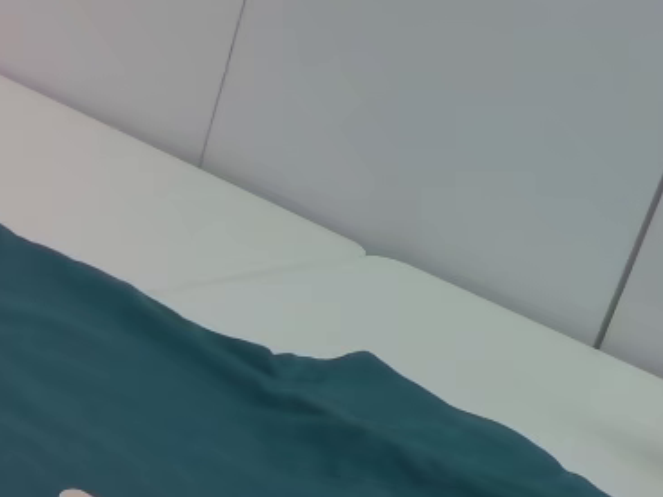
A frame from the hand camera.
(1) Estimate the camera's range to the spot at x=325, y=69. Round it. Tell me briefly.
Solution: The depth is 0.93 metres.
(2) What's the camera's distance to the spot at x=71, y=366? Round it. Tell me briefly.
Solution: I'd say 0.51 metres.
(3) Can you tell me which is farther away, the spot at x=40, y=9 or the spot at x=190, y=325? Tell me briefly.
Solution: That's the spot at x=40, y=9.
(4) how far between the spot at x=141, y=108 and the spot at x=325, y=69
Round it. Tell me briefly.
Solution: 0.19 metres or so.
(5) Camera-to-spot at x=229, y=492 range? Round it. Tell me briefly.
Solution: Close to 0.44 metres.
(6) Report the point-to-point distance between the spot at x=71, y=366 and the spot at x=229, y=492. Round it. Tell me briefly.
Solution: Looks like 0.11 metres.
